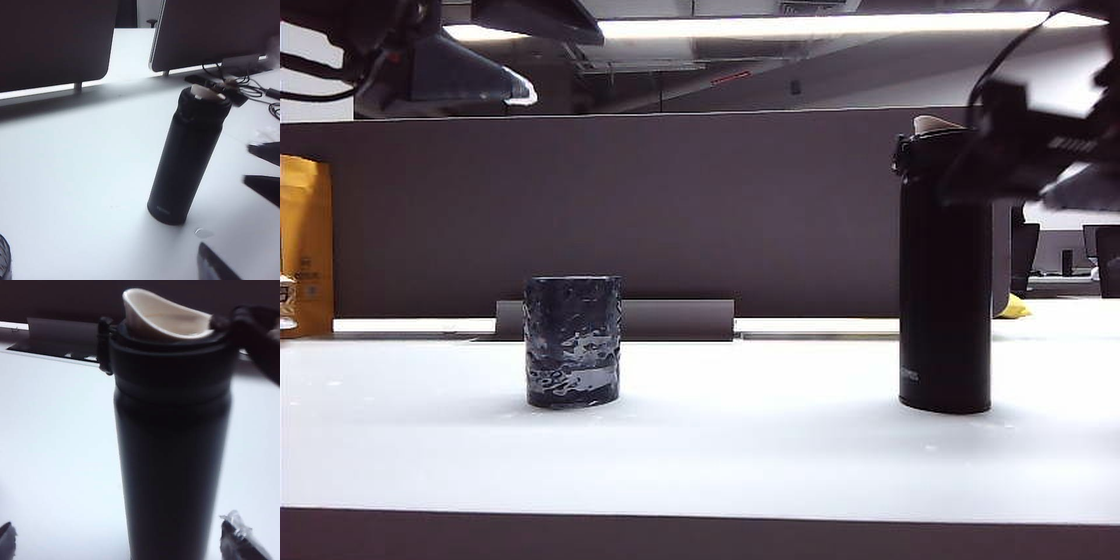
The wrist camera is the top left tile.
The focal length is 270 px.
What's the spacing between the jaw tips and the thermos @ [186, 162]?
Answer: 28.8 cm
